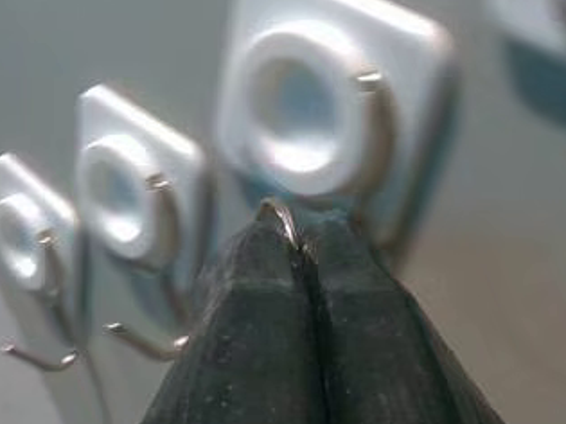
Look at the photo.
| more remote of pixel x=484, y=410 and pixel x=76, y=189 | pixel x=76, y=189 |
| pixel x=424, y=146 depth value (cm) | 11.1 |
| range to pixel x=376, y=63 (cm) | 10.9 |
